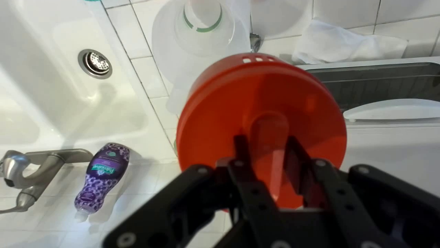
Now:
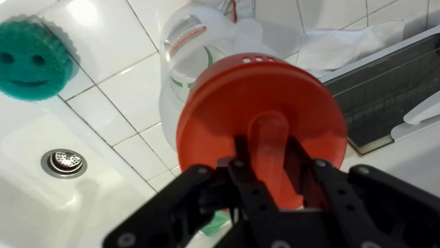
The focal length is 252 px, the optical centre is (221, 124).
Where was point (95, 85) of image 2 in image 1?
[130, 4]
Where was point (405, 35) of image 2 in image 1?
[406, 55]
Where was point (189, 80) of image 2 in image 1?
[200, 24]
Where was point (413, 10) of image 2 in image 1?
[420, 34]
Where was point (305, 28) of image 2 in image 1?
[314, 16]
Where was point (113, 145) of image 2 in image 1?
[131, 58]
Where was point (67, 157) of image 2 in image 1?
[99, 60]
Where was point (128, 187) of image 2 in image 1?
[138, 103]
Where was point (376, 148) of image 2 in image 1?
hidden
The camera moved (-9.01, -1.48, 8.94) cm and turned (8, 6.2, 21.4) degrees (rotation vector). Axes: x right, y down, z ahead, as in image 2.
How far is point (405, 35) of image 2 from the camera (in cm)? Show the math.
Match in image 1: (406, 55)
Lens distortion: small
Corrected for the turn = (406, 55) rotated by (-8, -6.2, -21.4) degrees = (334, 43)
Parallax in x = 334 - 405 = -71 px
Pixels from centre = 334 - 221 = 113 px
Depth = (focal length * move right - pixels from centre * move ahead) / parallax = (252 * (-9.01) - 113 * 8.94) / (-71) = (-2270.52 - 1010.22) / (-71) = -3280.74 / (-71) = 46.2 cm
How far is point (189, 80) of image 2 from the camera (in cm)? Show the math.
Match in image 1: (200, 24)
Lens distortion: small
Corrected for the turn = (200, 24) rotated by (-8, -6.2, -21.4) degrees = (146, 79)
Parallax in x = 146 - 189 = -43 px
Pixels from centre = 146 - 221 = -75 px
Depth = (focal length * move right - pixels from centre * move ahead) / parallax = (252 * (-9.01) - (-75) * 8.94) / (-43) = (-2270.52 - (-670.5)) / (-43) = -1600.02 / (-43) = 37.2 cm
